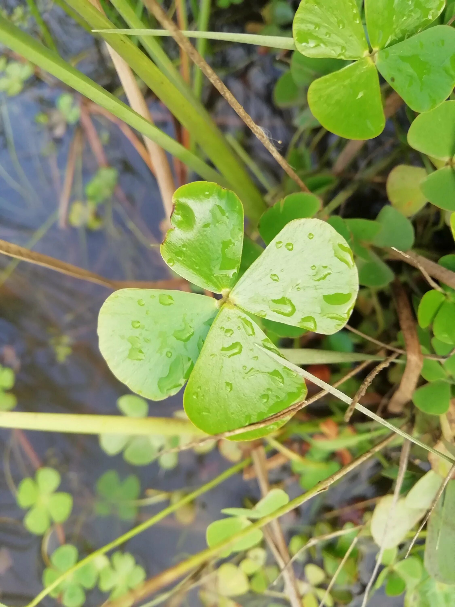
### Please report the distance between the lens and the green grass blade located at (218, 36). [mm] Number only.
83

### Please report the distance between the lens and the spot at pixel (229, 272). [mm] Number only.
93

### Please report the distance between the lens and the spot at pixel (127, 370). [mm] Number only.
95

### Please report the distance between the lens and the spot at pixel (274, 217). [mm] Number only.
106

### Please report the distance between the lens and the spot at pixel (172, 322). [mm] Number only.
97

